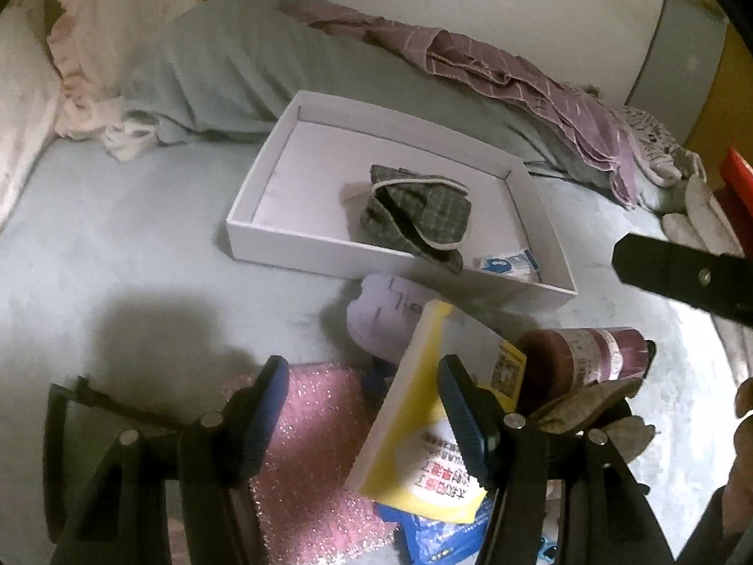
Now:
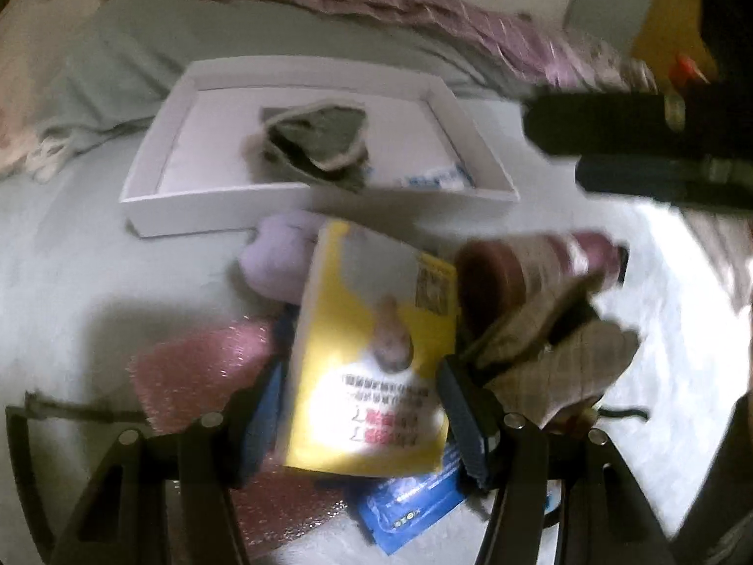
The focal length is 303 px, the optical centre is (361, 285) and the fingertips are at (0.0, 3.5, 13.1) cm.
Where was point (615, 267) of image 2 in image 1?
[642, 363]
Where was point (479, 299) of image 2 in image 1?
[533, 382]
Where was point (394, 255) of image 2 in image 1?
[482, 340]
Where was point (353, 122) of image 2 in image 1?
[466, 210]
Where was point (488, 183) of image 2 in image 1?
[551, 275]
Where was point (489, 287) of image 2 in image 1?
[545, 375]
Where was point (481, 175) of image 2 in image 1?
[547, 266]
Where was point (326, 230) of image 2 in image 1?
[433, 306]
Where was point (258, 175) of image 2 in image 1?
[357, 228]
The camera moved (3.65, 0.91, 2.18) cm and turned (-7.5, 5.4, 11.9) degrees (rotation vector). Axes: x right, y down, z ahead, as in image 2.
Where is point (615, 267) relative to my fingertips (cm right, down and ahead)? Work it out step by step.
Match in image 1: (642, 363)
Lens distortion: too large to triangulate
Estimated depth ≈ 16.4 cm
Right of the camera ≈ 18.7 cm
Down from the camera ≈ -1.4 cm
Offset = (right, down, depth) − fingertips = (18.7, -1.4, 16.4) − (0.0, 3.5, 13.1) = (18.7, -4.9, 3.3) cm
Would closing now pinch that exact spot? no
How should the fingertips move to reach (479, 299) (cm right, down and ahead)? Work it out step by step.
Match in image 1: (533, 382)
Lens distortion: too large to triangulate
Estimated depth ≈ 15.2 cm
Right of the camera ≈ 6.2 cm
Down from the camera ≈ 0.7 cm
Offset = (right, down, depth) − fingertips = (6.2, 0.7, 15.2) − (0.0, 3.5, 13.1) = (6.2, -2.8, 2.1) cm
Would closing now pinch that exact spot? no
